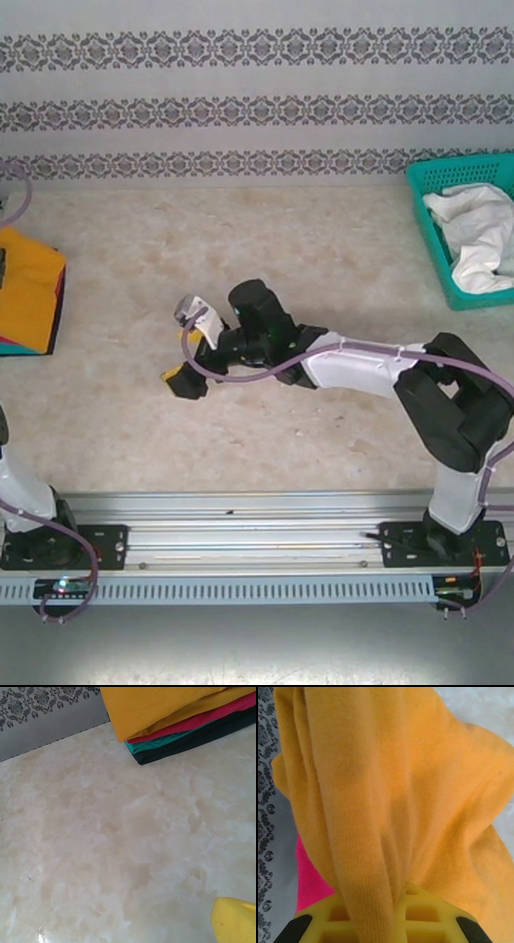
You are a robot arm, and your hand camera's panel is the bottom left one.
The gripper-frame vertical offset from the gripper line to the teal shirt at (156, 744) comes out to 33 mm up.
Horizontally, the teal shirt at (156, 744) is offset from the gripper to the right.
